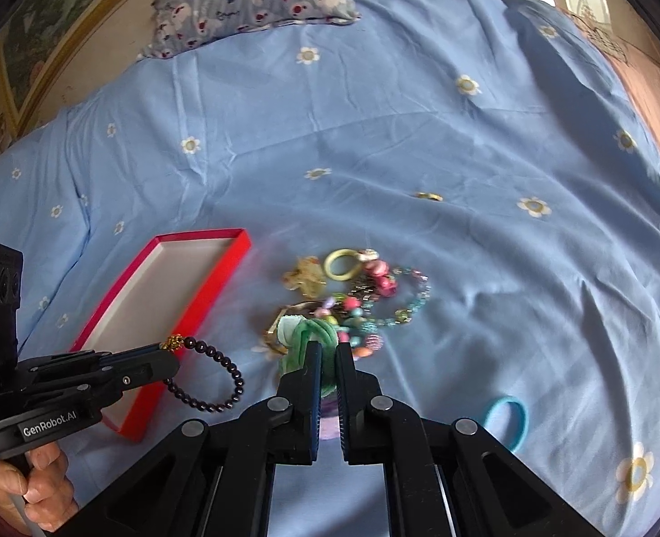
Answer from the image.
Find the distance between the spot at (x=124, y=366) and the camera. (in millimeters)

The depth is 121 mm.

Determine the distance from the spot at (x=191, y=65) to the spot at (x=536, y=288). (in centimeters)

That's roughly 78.0 cm.

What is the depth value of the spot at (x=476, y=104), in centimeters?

Around 38.5 cm.

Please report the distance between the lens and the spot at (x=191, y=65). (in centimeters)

I'd estimate 47.8 cm.

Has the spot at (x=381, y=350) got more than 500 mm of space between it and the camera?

No

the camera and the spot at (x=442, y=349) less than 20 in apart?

Yes

